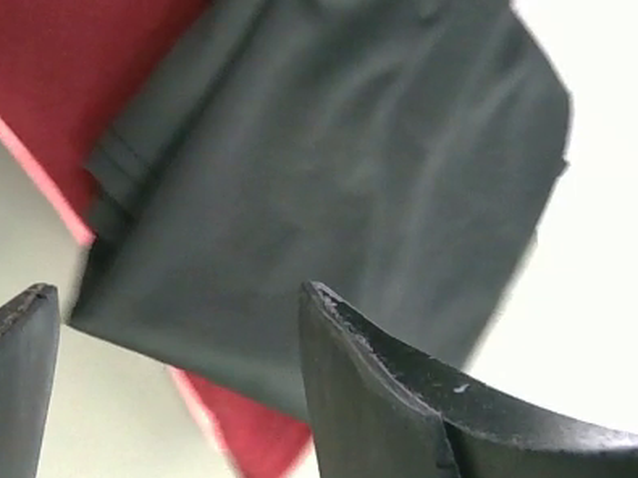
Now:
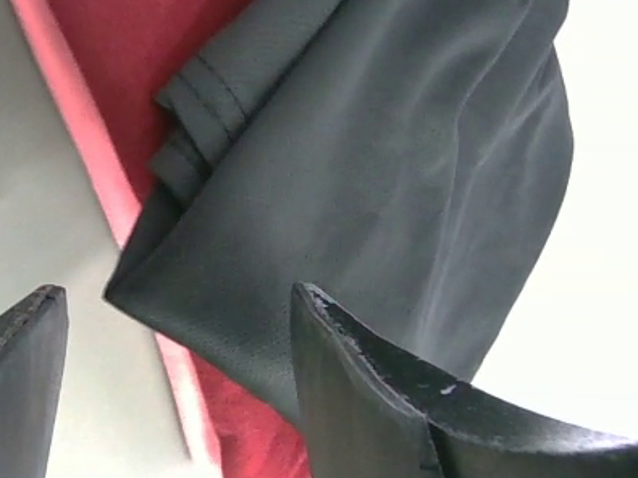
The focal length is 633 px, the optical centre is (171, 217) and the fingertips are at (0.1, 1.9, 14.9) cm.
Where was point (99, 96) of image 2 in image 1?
[47, 170]
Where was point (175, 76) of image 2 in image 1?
[95, 148]
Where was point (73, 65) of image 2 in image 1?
[24, 150]
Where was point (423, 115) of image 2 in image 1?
[335, 136]
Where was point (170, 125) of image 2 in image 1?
[96, 187]
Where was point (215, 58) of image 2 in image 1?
[122, 129]
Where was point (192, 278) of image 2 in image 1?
[136, 302]
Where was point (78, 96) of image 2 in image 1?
[34, 173]
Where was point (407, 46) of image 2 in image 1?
[308, 83]
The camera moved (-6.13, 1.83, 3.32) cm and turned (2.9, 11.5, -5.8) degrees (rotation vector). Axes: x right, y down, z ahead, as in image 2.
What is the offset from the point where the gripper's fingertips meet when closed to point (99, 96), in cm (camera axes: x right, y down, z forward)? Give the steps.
In image 1: (47, 170)
Lens distortion: small
Without the rotation = (47, 170) rotated by (-2.9, -11.5, 5.8) degrees = (-87, 181)
Parallax in x = -87 - 99 = -186 px
Pixels from centre = -87 - 171 = -258 px
Depth = (focal length * move right - pixels from centre * move ahead) / parallax = (633 * (-6.13) - (-258) * 3.32) / (-186) = (-3880.29 - (-856.56)) / (-186) = -3023.73 / (-186) = 16.3 cm
Right of the camera = (x - centre x) * depth / focal length = (99 - 171) * 16.3 / 633 = -1.9 cm
Down from the camera = (y - centre y) * depth / focal length = (96 - 217) * 16.3 / 633 = -3.1 cm
Offset = (right, down, depth) - fingertips = (-1.9, -3.1, 16.3) - (0.1, 1.9, 14.9) = (-2.0, -5.0, 1.4) cm
Would the fingertips close on that exact spot? no
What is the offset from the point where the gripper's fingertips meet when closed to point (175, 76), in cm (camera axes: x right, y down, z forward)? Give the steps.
In image 1: (95, 148)
Lens distortion: small
Without the rotation = (95, 148) rotated by (-2.9, -11.5, 5.8) degrees = (-32, 164)
Parallax in x = -32 - 175 = -207 px
Pixels from centre = -32 - 171 = -203 px
Depth = (focal length * move right - pixels from centre * move ahead) / parallax = (633 * (-6.13) - (-203) * 3.32) / (-207) = (-3880.29 - (-673.96)) / (-207) = -3206.33 / (-207) = 15.5 cm
Right of the camera = (x - centre x) * depth / focal length = (175 - 171) * 15.5 / 633 = 0.1 cm
Down from the camera = (y - centre y) * depth / focal length = (76 - 217) * 15.5 / 633 = -3.5 cm
Offset = (right, down, depth) - fingertips = (0.1, -3.5, 15.5) - (0.1, 1.9, 14.9) = (0.0, -5.4, 0.6) cm
Would the fingertips close on that exact spot? no
